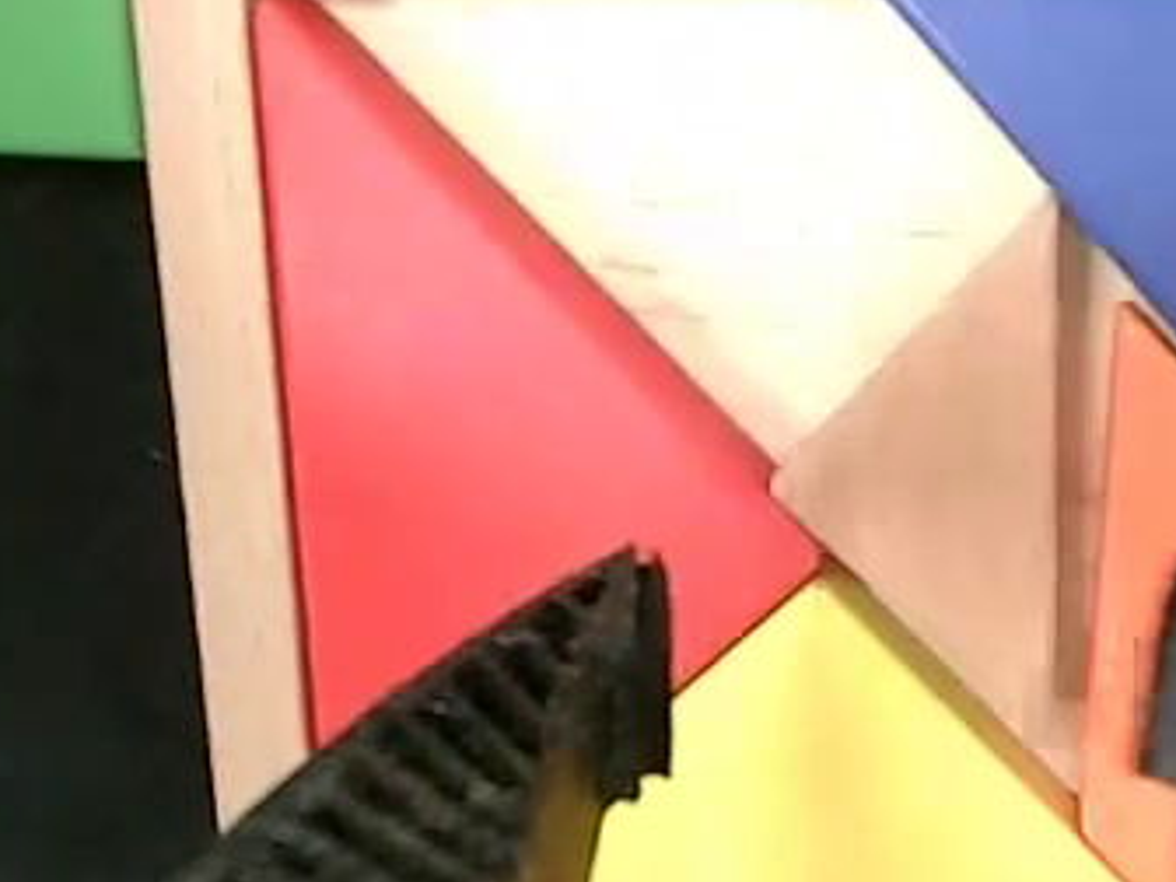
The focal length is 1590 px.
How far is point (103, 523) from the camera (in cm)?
16.0
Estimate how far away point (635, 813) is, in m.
0.152
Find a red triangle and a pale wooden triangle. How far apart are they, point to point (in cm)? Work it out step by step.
Red triangle: pixel (491, 428), depth ≈ 14.2 cm
Pale wooden triangle: pixel (925, 481), depth ≈ 13.7 cm
Difference across the image ≈ 3.9 cm
Depth difference = 14.2 - 13.7 = 0.5 cm
Distance = sqrt(difference across the image^2 + depth difference^2) = sqrt(3.9^2 + 0.5^2) = 3.9 cm
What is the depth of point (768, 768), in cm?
14.8
